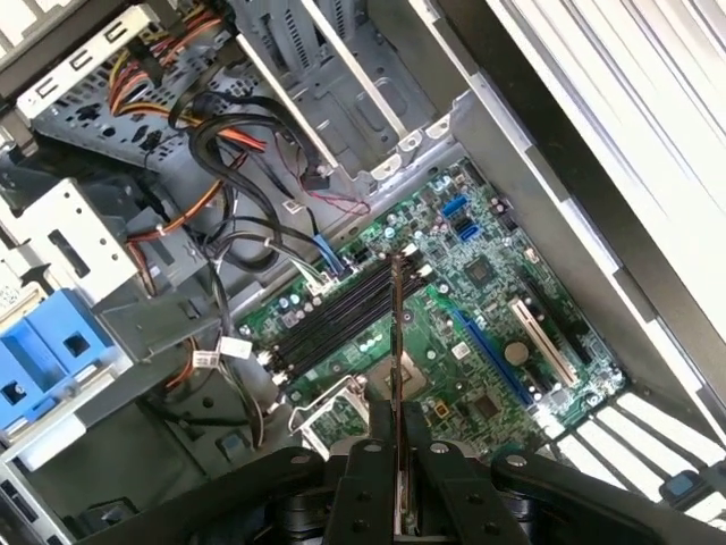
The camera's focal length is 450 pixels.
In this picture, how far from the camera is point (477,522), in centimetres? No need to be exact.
8 centimetres.
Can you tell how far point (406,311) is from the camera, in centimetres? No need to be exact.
38 centimetres.
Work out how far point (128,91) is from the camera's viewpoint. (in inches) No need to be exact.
11 inches.
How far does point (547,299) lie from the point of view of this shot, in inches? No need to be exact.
15 inches.
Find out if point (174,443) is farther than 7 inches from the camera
Yes.
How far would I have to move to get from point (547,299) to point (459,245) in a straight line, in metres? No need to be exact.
0.08 metres.
